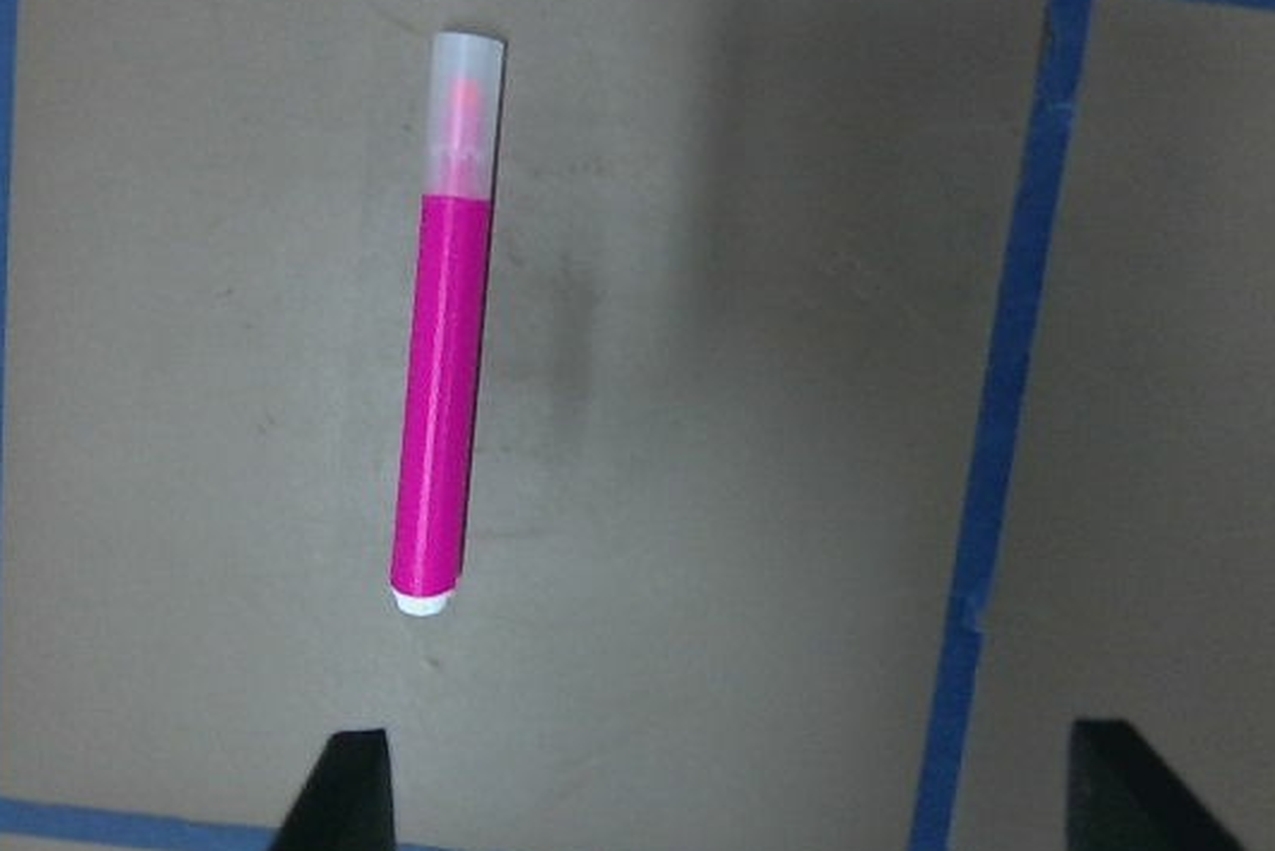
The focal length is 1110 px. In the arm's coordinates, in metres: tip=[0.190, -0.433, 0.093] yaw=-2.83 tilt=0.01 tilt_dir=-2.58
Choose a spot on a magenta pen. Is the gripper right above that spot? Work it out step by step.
Magenta pen: pixel (468, 61)
Going straight down, the gripper lands at: (685, 535)
Error right in the image ≈ -0.048 m
Error up in the image ≈ 0.113 m
Image right, in the arm's axes = (cos(yaw), sin(yaw)) = (cos(-2.83), sin(-2.83)) = (-0.952, -0.307)
Image up, in the arm's axes = (-sin(yaw), cos(yaw)) = (0.307, -0.952)
Move = error right × image right + error up × image up = -0.048 × (-0.952, -0.307) + 0.113 × (0.307, -0.952) = (0.080, -0.093) m
Goal = tip + move = (0.190, -0.433) + (0.080, -0.093) = (0.270, -0.526) m
Length of the move = √(0.080² + (-0.093)²) = 0.123 m
Lined up (within 0.02 m)? 0.123 ≥ 0.02, so no
